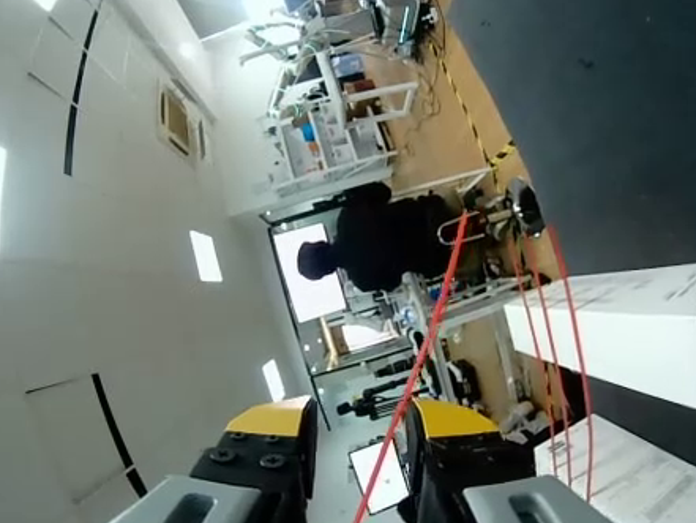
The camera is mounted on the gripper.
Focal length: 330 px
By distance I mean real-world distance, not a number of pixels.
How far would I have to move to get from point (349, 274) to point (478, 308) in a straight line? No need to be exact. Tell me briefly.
My estimate is 0.8 m.
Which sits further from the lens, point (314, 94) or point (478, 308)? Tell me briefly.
Point (314, 94), I'd say.
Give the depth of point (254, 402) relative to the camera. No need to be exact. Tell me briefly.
Somewhere near 3.8 m.
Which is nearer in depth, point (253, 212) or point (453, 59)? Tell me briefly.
Going with point (453, 59).
